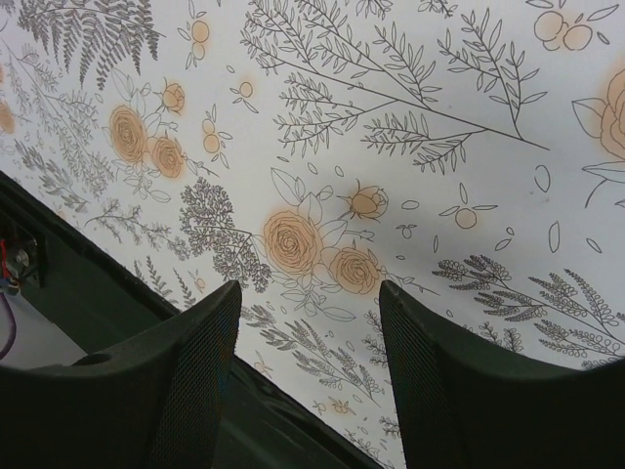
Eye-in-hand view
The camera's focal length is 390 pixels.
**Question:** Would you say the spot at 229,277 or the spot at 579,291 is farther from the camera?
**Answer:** the spot at 229,277

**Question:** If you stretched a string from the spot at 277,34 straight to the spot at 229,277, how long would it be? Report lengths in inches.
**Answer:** approx. 5.9 in

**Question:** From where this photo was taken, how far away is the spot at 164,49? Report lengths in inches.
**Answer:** approx. 9.0 in

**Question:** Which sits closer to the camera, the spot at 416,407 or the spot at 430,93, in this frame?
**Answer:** the spot at 416,407

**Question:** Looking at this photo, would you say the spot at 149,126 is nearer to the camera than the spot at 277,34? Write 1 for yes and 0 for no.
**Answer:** 0

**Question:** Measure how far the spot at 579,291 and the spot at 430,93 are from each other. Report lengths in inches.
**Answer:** approx. 4.0 in

